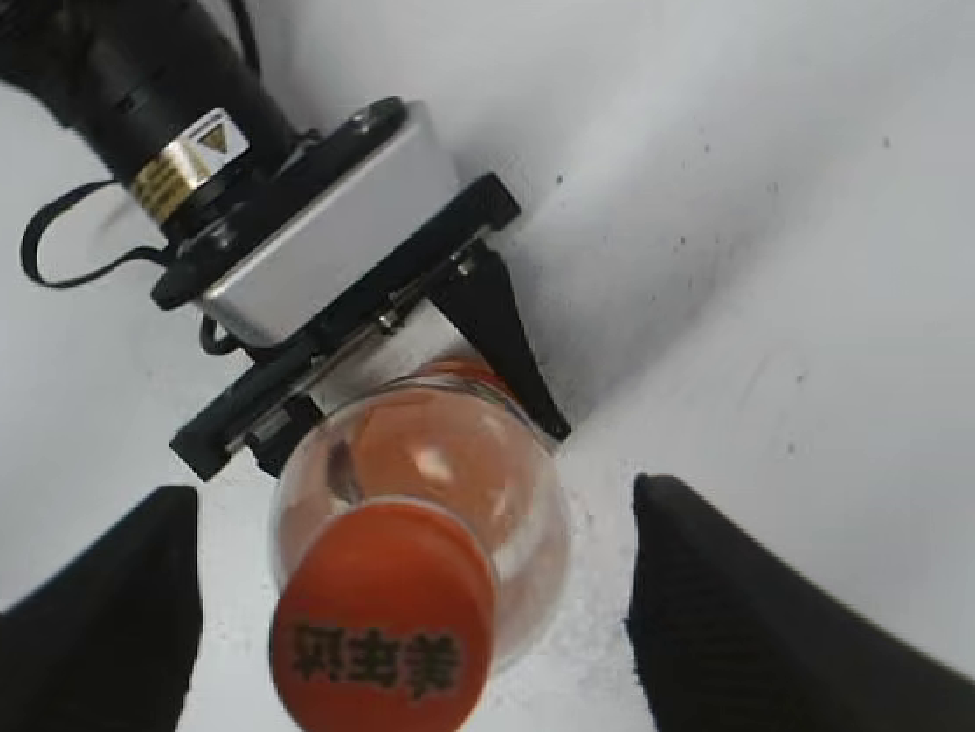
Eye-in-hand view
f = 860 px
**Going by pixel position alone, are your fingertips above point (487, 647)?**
Yes.

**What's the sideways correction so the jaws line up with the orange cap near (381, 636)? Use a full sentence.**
The side offset from the fingertips to the orange cap near (381, 636) works out to 0.5 centimeters left.

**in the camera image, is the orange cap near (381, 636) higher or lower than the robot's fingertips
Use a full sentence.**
The orange cap near (381, 636) is lower in the camera image.

